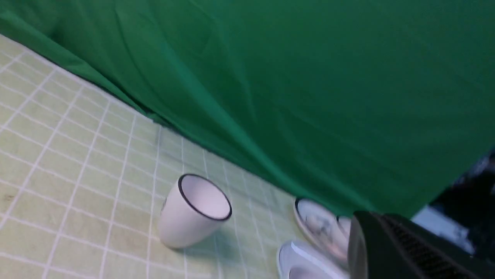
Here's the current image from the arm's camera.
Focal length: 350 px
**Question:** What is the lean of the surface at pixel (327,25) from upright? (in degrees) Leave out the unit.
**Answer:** 1

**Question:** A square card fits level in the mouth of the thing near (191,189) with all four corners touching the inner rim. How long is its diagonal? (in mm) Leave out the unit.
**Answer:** 69

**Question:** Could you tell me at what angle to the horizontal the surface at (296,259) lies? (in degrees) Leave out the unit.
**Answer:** 12

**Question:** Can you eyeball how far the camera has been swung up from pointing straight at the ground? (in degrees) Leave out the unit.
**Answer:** 71

